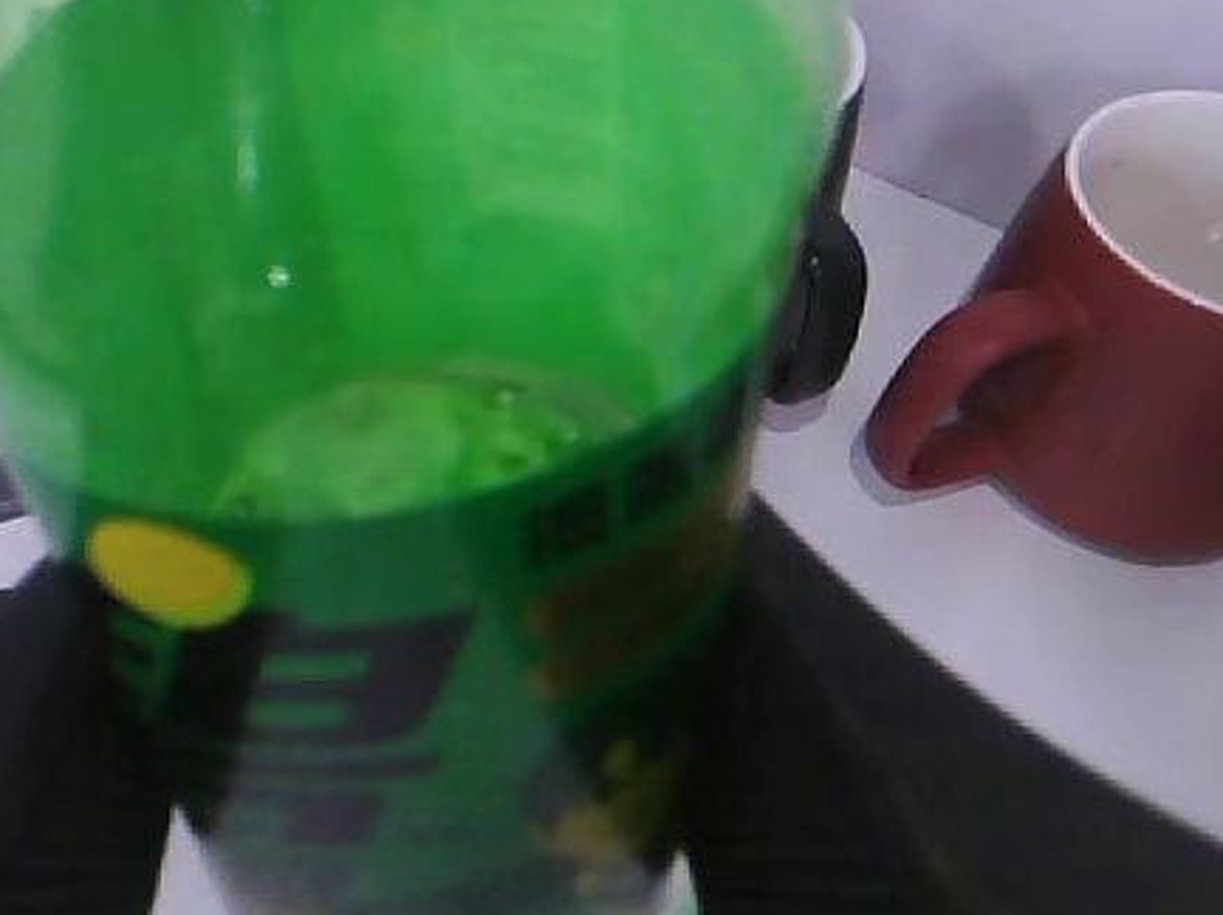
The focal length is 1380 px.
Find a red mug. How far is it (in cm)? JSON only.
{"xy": [1136, 362], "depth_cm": 25.2}
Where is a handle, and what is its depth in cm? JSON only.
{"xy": [941, 447], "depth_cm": 28.4}
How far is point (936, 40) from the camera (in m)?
0.338
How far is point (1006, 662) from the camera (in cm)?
26.3
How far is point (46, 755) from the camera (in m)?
0.078
